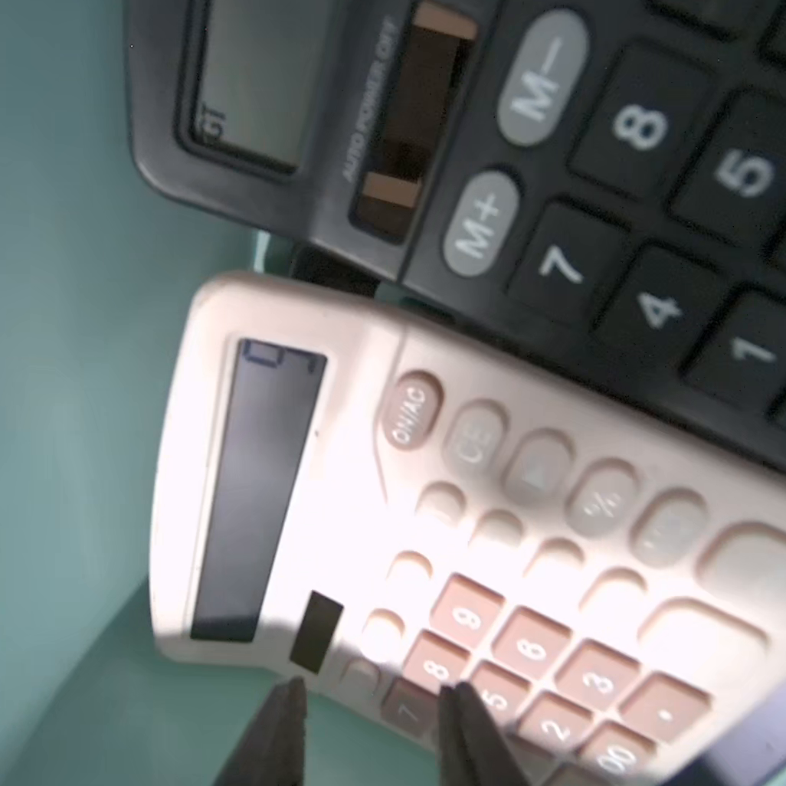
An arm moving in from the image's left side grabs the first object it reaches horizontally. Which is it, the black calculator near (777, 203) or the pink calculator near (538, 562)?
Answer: The pink calculator.
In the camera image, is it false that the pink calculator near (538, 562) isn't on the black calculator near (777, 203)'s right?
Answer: No.
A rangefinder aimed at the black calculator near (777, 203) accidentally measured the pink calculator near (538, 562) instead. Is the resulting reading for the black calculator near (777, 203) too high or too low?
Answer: Too high.
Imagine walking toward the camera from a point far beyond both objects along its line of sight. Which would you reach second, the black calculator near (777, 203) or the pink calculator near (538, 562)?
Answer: The black calculator.
